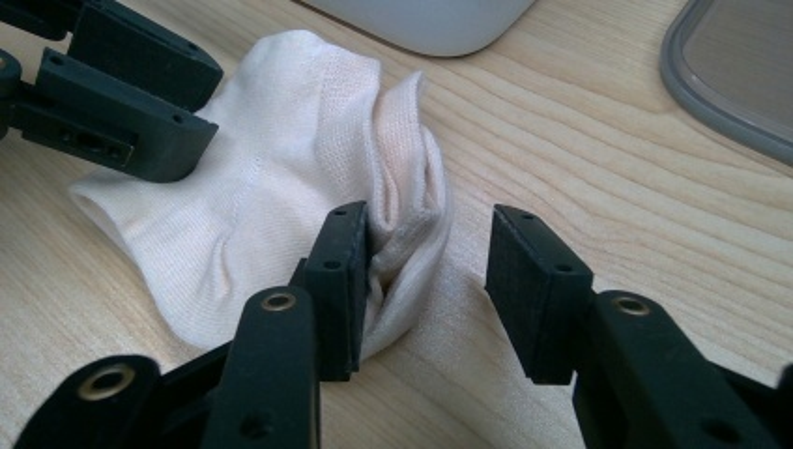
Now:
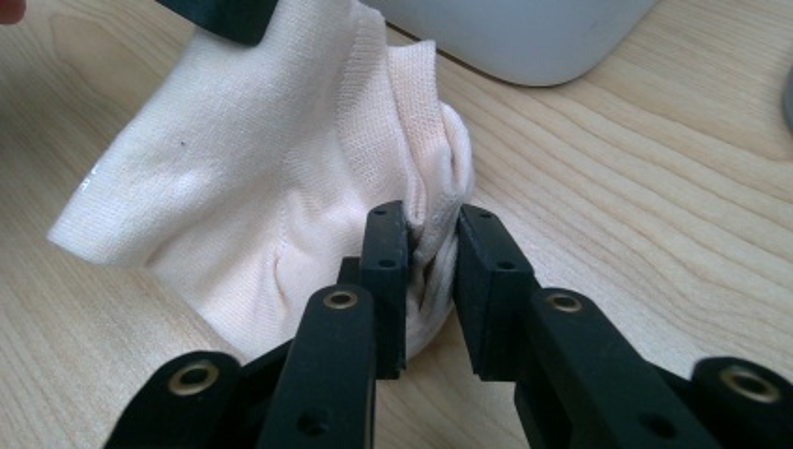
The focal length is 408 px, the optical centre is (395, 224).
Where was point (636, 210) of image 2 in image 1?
[536, 159]
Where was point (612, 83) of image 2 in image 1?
[515, 52]
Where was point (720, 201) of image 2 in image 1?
[609, 148]
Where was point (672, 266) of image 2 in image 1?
[567, 205]
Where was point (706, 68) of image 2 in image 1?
[596, 38]
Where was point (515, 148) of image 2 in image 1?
[427, 111]
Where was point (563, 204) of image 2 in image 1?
[471, 158]
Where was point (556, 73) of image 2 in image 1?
[461, 43]
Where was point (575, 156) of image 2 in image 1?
[481, 115]
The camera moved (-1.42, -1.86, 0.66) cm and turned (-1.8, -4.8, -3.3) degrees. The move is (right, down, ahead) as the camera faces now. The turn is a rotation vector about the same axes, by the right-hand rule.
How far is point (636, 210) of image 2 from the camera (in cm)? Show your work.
In image 1: (536, 159)
Lens distortion: small
Without the rotation = (536, 159) rotated by (1.8, 4.8, 3.3) degrees = (580, 153)
Disparity in y = 153 − 210 = -57 px
Pixels from centre = 153 − 224 = -71 px
Depth = (focal length × move down − pixels from centre × move ahead) / disparity = (408 × (-1.86) − (-71) × 0.66) / (-57) = (-758.88 − (-46.86)) / (-57) = -712.02 / (-57) = 12.5 cm
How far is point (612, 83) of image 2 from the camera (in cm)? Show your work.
In image 1: (515, 52)
Lens distortion: small
Without the rotation = (515, 52) rotated by (1.8, 4.8, 3.3) degrees = (566, 40)
Disparity in x = 566 − 612 = -46 px
Pixels from centre = 566 − 395 = 171 px
Depth = (focal length × move right − pixels from centre × move ahead) / disparity = (408 × (-1.42) − 171 × 0.66) / (-46) = (-579.36 − 112.86) / (-46) = -692.22 / (-46) = 15.0 cm
